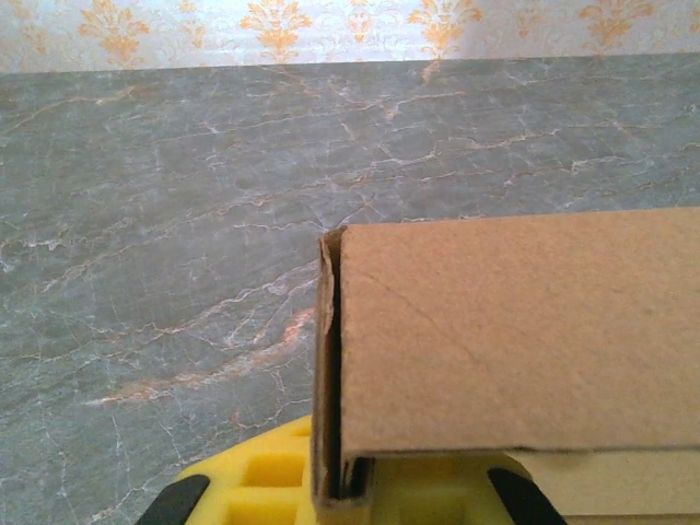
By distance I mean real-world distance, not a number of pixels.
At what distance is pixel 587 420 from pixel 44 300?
267mm

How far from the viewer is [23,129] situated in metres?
0.339

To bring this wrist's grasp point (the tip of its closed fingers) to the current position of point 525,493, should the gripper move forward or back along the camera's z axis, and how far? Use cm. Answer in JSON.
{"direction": "back", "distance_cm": 3.6}

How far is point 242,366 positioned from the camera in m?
0.204

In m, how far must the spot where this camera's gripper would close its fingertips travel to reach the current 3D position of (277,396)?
0.108

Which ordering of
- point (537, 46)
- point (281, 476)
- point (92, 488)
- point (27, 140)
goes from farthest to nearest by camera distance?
1. point (537, 46)
2. point (27, 140)
3. point (92, 488)
4. point (281, 476)

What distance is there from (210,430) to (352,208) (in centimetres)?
14.9

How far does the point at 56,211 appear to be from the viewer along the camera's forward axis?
0.277 metres

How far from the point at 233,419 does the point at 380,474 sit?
0.464 ft

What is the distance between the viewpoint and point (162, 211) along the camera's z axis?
10.76 inches

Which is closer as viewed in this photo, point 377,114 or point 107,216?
point 107,216

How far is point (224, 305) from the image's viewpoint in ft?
0.743

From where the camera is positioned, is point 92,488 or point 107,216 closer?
point 92,488

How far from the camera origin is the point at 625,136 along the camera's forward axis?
12.05 inches

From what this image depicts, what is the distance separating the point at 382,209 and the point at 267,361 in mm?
118

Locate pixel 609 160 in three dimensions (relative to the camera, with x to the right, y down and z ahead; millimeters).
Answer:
(180, -70, 290)

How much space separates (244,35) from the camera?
373 mm

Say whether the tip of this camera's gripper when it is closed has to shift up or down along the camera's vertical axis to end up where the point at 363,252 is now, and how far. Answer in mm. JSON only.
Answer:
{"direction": "up", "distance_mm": 36}

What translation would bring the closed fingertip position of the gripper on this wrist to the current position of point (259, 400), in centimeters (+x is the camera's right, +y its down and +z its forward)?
(-3.9, 2.7, 9.9)

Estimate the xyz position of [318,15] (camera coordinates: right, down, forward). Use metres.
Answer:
(-0.022, -0.209, 0.361)

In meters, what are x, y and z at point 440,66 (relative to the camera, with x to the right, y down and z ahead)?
(0.085, -0.175, 0.380)

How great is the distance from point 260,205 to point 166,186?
70 millimetres

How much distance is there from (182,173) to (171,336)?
0.131 metres

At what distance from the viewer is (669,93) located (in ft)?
1.113

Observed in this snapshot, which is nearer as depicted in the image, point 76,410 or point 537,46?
point 76,410

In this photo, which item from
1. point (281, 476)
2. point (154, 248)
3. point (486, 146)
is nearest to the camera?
point (281, 476)

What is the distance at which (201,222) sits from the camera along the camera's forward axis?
0.266 meters
